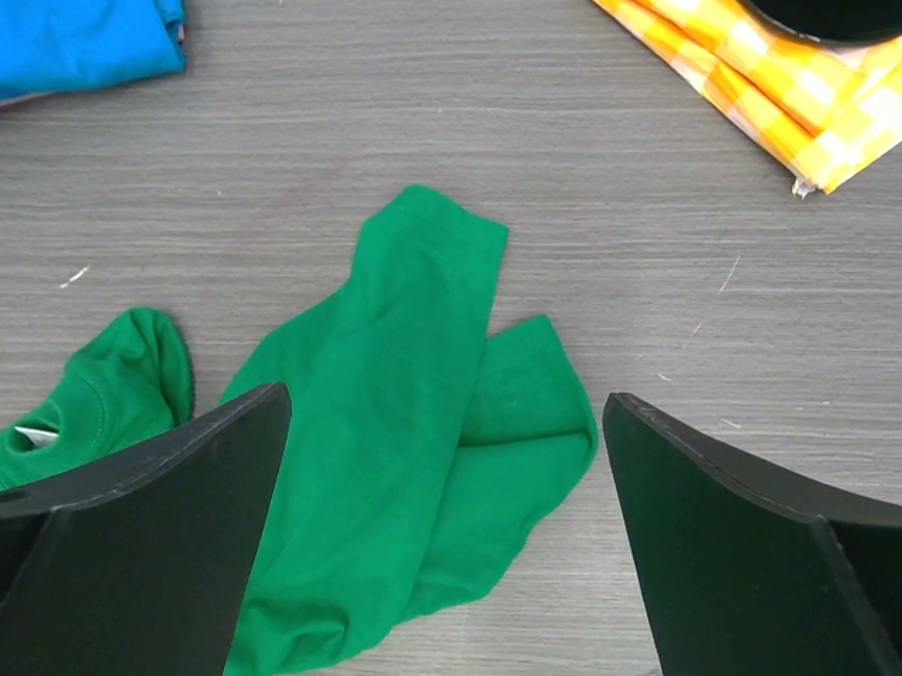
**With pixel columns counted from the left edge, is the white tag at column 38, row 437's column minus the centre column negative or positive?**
Negative.

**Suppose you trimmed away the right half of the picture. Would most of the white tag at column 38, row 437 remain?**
Yes.

